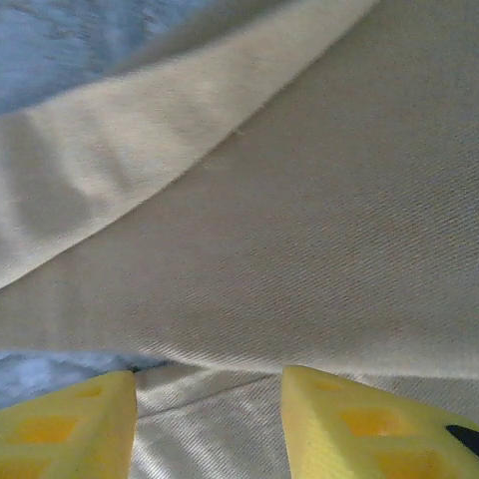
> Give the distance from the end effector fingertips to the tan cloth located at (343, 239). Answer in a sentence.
The tan cloth located at (343, 239) lies roughly 8.2 centimetres from the fingertips.
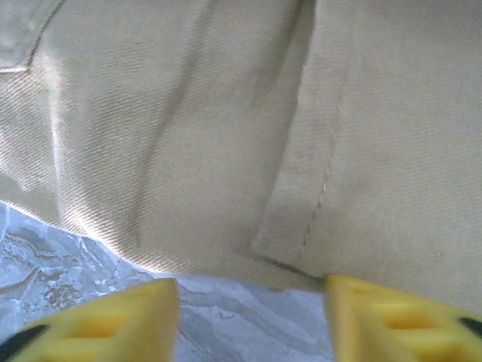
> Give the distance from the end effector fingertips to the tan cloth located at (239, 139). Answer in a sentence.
The tan cloth located at (239, 139) lies roughly 5.9 centimetres from the fingertips.
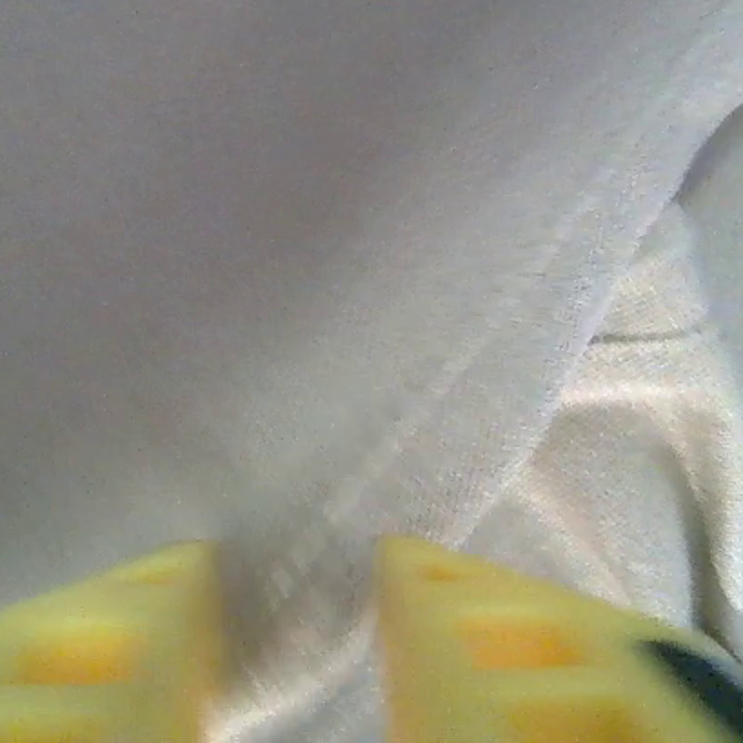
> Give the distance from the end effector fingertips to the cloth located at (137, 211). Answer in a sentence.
The cloth located at (137, 211) lies roughly 8.9 centimetres from the fingertips.
